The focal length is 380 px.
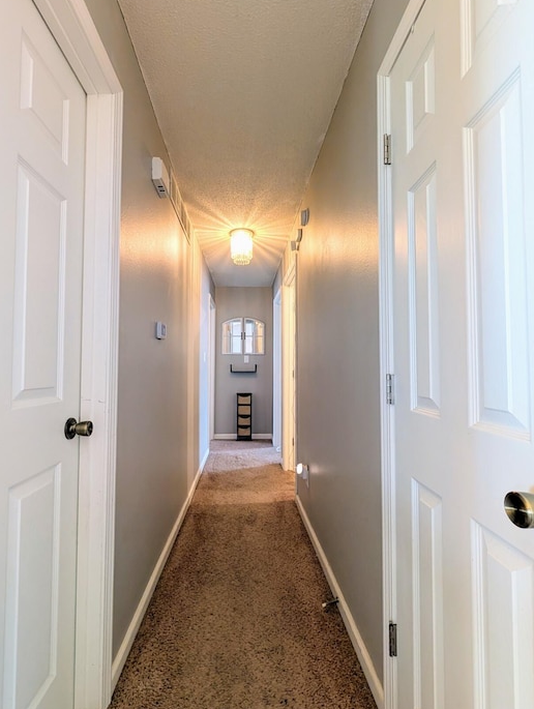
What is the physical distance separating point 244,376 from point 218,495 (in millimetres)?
3049

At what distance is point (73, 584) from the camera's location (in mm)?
1142

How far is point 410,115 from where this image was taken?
3.57ft

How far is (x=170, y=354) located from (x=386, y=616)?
1687 millimetres

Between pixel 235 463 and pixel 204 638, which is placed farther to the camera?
pixel 235 463

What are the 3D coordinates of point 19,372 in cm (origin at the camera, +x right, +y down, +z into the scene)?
(-59, 4, 87)

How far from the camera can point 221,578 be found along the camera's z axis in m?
1.99

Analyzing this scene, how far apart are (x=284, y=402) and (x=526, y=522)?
3.78m

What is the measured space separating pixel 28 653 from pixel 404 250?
4.67 ft

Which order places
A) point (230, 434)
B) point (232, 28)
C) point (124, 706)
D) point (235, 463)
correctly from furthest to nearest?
point (230, 434) > point (235, 463) > point (232, 28) > point (124, 706)

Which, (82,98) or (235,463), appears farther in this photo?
(235,463)

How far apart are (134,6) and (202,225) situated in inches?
79.4

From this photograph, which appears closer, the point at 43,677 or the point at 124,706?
the point at 43,677

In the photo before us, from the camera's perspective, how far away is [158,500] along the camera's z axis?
1978 mm

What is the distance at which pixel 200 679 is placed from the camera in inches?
52.6

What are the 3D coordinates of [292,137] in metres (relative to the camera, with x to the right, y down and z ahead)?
(0.13, -1.19, 2.14)

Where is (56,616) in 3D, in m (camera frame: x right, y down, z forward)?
(-0.59, 0.74, 1.04)

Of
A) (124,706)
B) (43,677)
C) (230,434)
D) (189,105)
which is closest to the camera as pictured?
(43,677)

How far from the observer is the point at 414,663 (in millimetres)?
1014

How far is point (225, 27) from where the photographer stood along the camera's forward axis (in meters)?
1.44

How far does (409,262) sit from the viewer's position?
3.54ft

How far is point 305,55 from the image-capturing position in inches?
62.7

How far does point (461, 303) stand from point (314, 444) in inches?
69.8
